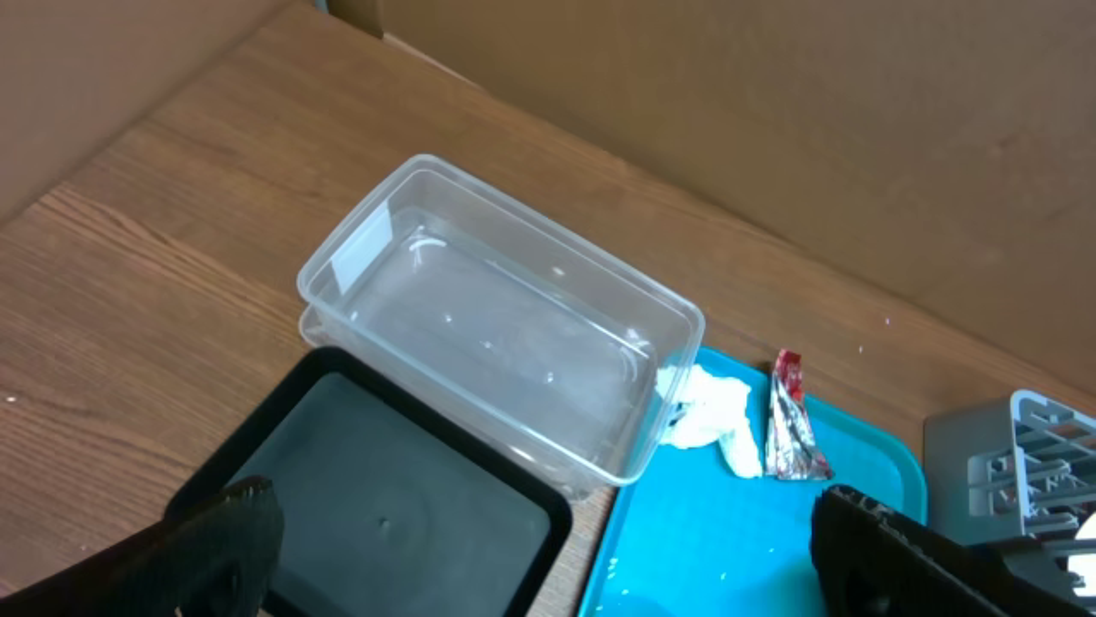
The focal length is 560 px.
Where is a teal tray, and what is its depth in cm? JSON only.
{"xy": [706, 551], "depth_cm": 51.0}
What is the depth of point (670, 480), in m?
0.533
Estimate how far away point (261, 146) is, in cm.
60.7
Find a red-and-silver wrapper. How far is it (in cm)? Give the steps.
Position in the image: (793, 455)
Endpoints: (799, 355), (799, 479)
Apparent span = 479 - 355 = 124 px
Real span: about 12.4 cm
Depth = focal length * real span / apparent span = 560 * 12.4 / 124 = 56.0 cm
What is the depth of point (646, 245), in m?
0.662
